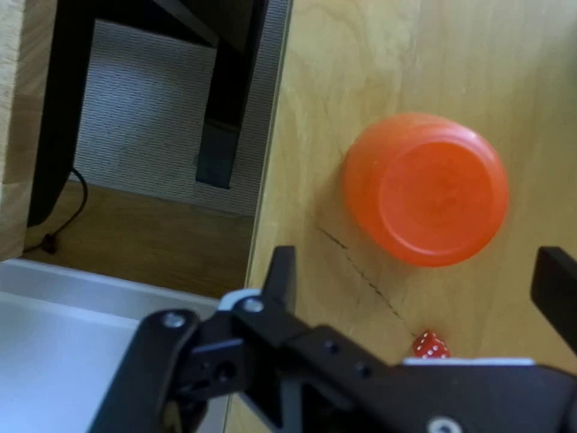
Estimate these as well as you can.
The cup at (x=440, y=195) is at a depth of 16.2 cm.
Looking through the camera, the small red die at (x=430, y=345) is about 25.4 cm away.
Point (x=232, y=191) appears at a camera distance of 105.9 cm.
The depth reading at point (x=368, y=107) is 24.3 cm.
